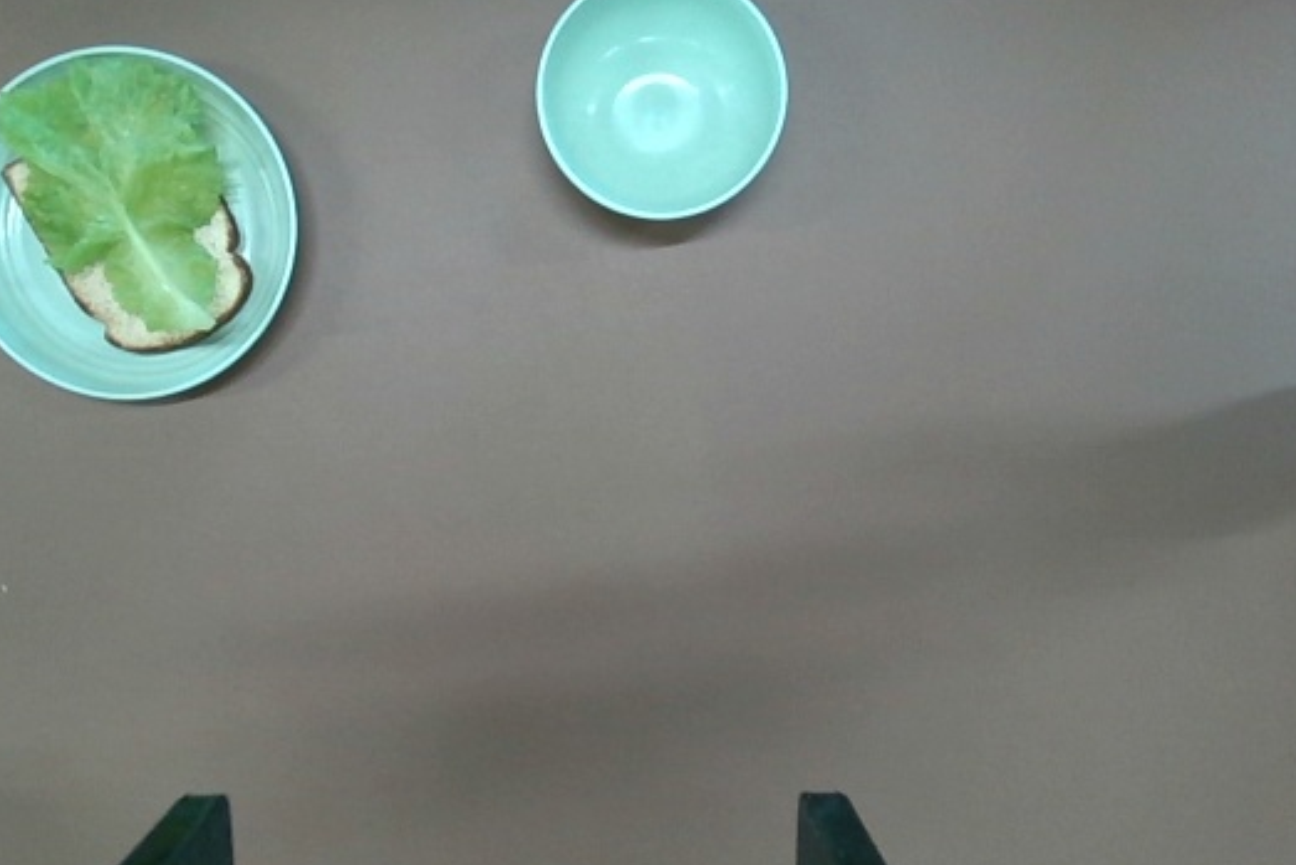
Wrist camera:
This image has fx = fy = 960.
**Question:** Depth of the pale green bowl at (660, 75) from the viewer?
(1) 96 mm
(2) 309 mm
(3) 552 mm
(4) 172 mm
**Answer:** 3

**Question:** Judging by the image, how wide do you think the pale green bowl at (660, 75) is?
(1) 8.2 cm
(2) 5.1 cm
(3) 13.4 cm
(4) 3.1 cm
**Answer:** 3

